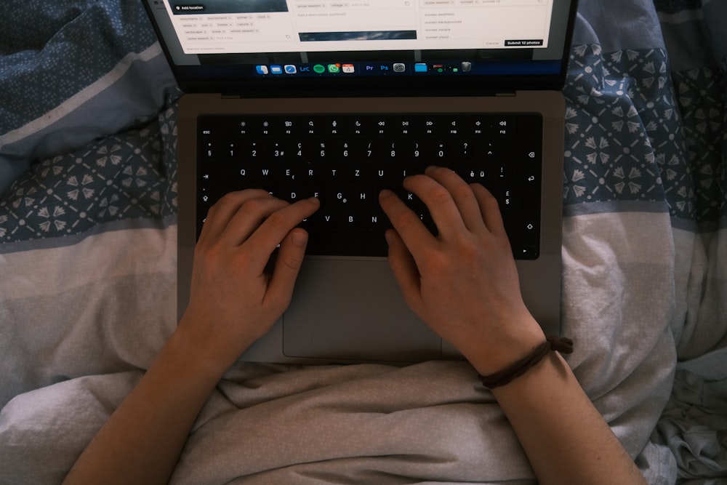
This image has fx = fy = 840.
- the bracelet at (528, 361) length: 7.3 cm
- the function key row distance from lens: 68.0 cm
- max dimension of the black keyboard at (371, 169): 27.7 cm
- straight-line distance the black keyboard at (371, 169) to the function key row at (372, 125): 3.6 cm
